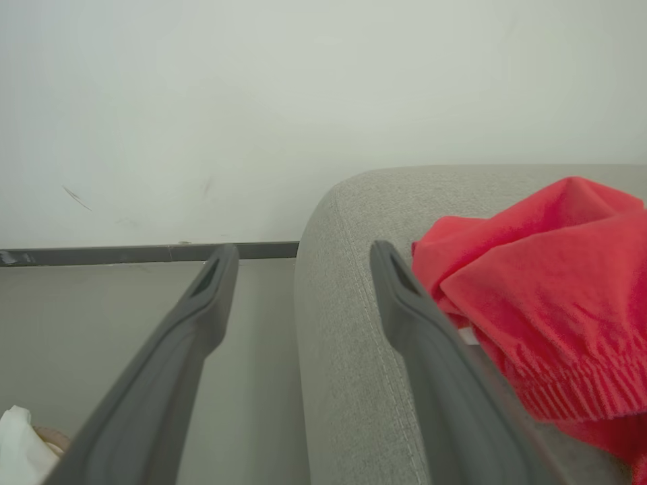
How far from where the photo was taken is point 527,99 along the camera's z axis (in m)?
0.677

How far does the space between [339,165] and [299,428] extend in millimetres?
487

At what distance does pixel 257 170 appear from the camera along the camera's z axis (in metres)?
0.668

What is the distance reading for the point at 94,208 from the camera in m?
0.653

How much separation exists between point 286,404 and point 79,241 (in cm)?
58.1

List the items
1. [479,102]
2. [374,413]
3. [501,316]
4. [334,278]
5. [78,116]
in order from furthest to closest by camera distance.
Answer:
[479,102]
[78,116]
[334,278]
[374,413]
[501,316]

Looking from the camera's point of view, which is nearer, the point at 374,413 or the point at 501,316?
the point at 501,316

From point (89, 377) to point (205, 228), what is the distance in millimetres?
363

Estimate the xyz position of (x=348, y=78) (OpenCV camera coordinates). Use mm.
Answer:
(42, -288, 590)

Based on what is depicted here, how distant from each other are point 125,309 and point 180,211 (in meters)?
0.232

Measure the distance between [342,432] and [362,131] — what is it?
0.549 metres

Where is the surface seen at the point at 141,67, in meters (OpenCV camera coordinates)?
(-0.298, -0.289, 0.512)

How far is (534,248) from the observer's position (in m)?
0.143

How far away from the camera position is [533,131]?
726 millimetres

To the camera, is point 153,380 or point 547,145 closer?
point 153,380

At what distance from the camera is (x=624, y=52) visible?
0.645m

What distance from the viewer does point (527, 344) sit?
13.7 cm

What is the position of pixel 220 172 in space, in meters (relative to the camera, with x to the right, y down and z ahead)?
(-0.209, -0.143, 0.657)

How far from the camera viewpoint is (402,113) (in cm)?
65.1

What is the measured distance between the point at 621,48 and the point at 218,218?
2.758ft

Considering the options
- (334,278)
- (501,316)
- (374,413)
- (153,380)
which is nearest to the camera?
(153,380)

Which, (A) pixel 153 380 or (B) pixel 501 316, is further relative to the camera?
(B) pixel 501 316

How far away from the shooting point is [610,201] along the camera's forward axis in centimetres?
17.9
